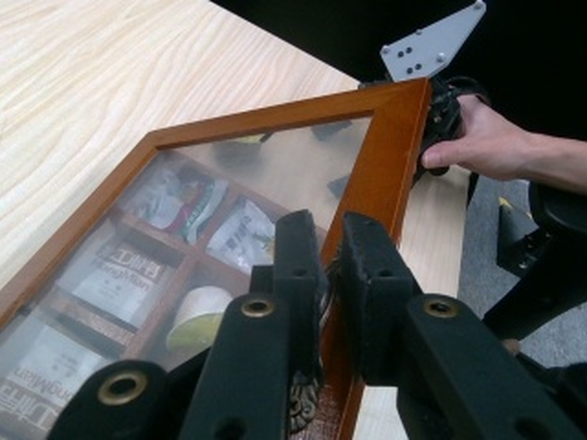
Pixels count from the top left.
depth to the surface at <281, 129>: 9.1in
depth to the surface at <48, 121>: 12.8in
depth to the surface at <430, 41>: 12.1in
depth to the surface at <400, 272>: 3.1in
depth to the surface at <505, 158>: 14.1in
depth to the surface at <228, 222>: 8.0in
